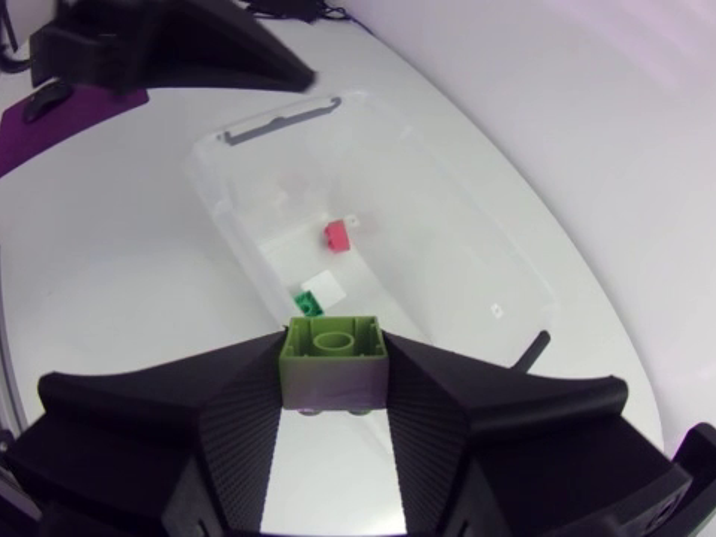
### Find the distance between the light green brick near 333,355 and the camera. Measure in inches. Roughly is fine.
4in

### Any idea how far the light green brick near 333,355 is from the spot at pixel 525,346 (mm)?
206mm

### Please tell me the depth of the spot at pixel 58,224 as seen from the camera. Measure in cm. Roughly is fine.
33cm

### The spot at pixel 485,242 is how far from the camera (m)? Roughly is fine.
0.28m

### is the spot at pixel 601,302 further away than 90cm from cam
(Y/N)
N

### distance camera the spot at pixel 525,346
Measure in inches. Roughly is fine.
10in

